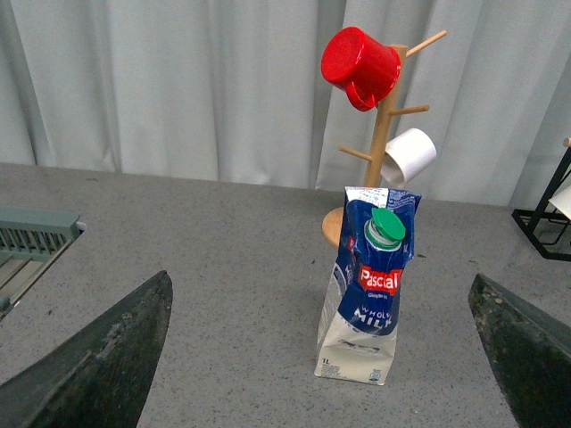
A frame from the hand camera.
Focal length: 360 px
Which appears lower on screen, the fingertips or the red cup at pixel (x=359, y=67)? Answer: the fingertips
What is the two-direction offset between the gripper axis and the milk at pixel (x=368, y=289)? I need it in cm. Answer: right by 5.6 centimetres, down by 11.8 centimetres
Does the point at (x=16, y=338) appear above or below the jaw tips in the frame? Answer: below
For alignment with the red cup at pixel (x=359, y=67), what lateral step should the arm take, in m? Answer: right by 0.074 metres
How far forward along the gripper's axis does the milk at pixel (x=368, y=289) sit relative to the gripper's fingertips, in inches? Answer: around 5.4 inches
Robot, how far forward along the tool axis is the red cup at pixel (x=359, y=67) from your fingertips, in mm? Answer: around 350 millimetres
